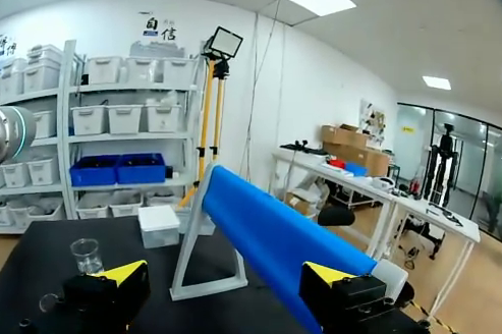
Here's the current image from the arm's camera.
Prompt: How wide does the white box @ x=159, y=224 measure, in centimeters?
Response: Best guess: 10.7cm.

